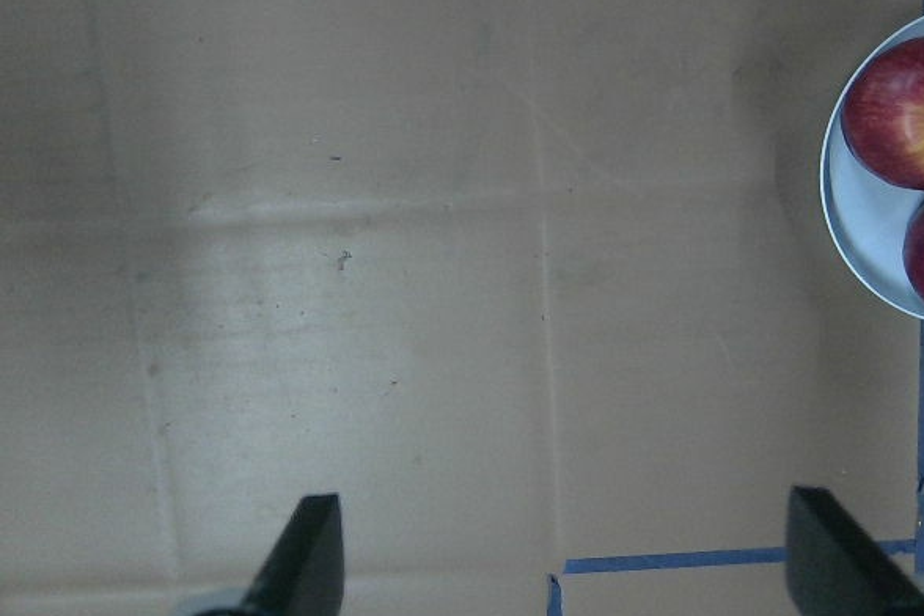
gripper has to go right for the plate at (868,212)? Yes or no?

yes

gripper pushed 120 mm where it points... still short of the plate at (868,212)? Yes or no?

yes

Which one, up or down in the camera frame, makes the tool point straight at the plate at (868,212)?

up

